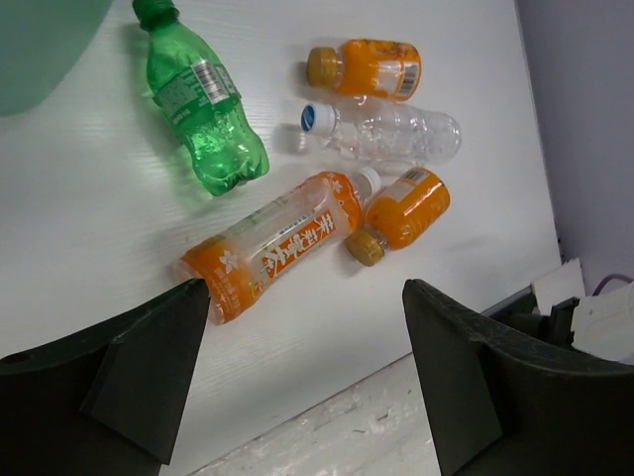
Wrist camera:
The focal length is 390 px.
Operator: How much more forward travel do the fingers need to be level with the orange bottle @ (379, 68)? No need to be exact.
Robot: Depth-wise, along the approach, the orange bottle @ (379, 68) lies in front of the fingers by 30 cm.
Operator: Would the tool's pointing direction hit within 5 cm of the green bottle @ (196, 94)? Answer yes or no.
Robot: No.
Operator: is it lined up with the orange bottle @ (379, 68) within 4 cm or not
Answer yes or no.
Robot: No.
